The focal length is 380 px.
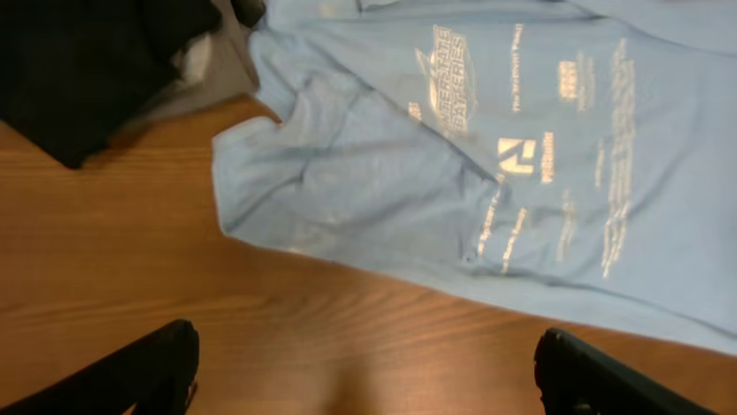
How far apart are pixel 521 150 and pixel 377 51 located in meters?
0.191

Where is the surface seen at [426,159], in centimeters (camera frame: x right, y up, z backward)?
(6.2, 5.3, -40.9)

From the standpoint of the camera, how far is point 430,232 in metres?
0.414

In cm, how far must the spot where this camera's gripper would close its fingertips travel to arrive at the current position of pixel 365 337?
34.3

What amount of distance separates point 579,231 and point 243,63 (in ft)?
1.316

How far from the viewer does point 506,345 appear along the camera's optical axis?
43.1 cm

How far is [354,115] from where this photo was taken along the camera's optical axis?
40.1 cm

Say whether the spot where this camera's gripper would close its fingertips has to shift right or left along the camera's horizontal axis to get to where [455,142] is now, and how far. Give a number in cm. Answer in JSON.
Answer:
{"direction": "right", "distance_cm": 9.4}

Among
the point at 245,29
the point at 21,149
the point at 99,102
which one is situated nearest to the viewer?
the point at 99,102

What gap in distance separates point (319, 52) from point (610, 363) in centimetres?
39.0

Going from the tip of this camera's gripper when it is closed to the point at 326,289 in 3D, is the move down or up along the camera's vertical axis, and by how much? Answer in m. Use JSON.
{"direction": "down", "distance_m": 0.056}

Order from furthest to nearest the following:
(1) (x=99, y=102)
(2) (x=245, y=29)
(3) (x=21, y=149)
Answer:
(3) (x=21, y=149), (2) (x=245, y=29), (1) (x=99, y=102)

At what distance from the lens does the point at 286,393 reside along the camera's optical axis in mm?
419

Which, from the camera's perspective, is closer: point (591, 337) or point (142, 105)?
point (142, 105)

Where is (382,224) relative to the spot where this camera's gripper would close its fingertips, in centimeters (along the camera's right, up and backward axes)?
(1.5, 1.7, -31.5)

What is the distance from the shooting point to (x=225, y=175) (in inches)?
15.65

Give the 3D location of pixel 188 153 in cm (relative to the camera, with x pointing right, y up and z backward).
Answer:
(-19.3, 5.8, -39.4)

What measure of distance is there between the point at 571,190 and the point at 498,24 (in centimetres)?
20.1

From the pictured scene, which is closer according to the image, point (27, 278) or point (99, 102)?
point (99, 102)

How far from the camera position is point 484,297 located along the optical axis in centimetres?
42.3

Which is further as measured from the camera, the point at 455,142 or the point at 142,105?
the point at 455,142

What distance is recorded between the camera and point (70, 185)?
390mm

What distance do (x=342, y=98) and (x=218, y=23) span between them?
0.135 meters

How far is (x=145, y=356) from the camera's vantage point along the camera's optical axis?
74 millimetres

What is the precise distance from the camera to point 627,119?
0.419m

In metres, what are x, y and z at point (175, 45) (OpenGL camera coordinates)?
(-0.165, 0.138, -0.314)

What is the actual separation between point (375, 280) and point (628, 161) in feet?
1.041
